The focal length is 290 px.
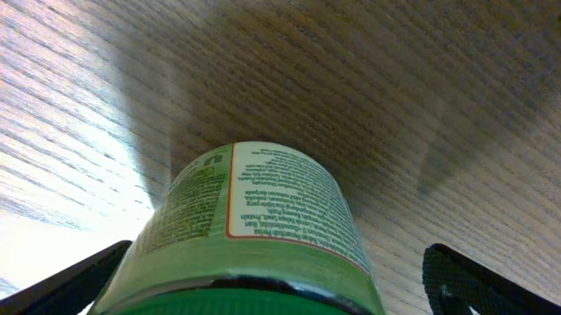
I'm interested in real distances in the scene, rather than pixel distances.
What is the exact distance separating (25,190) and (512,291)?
15.2 centimetres

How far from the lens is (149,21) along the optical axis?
0.268 feet

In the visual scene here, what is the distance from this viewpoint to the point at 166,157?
0.100 m

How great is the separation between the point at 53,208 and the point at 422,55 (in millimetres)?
143

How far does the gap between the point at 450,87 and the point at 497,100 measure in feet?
0.060

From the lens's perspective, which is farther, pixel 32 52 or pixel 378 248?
pixel 378 248

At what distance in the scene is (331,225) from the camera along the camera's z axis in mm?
69

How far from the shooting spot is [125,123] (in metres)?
0.094

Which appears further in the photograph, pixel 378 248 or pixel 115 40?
pixel 378 248

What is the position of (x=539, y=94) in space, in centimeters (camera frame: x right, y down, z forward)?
(8.6, -2.1, 9.5)

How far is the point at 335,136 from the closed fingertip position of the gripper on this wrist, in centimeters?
4.6

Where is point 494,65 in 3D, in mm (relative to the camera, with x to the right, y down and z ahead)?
(68, -30, 90)

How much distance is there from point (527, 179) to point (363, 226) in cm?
6.6

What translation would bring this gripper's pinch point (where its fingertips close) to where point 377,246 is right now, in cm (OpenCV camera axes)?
(4.1, 0.4, 2.6)

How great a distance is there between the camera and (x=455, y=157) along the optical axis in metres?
0.104

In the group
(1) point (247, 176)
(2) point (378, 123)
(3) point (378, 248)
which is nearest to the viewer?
(1) point (247, 176)

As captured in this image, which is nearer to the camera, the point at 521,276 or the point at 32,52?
the point at 32,52

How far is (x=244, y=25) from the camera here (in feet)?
0.272

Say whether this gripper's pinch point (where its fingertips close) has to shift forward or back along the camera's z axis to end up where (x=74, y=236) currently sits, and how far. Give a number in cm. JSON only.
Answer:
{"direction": "forward", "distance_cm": 1.9}

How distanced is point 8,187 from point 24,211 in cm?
1.1

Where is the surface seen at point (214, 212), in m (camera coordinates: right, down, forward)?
(-0.015, 0.012, 0.064)

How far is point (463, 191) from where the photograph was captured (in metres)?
0.111

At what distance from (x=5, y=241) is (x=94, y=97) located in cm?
7.7

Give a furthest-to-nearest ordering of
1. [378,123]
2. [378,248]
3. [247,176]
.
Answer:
[378,248] > [378,123] > [247,176]

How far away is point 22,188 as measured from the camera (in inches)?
4.09

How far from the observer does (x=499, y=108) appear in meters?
0.096

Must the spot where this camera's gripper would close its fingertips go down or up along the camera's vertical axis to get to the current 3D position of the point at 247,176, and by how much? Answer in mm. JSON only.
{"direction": "up", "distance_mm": 29}
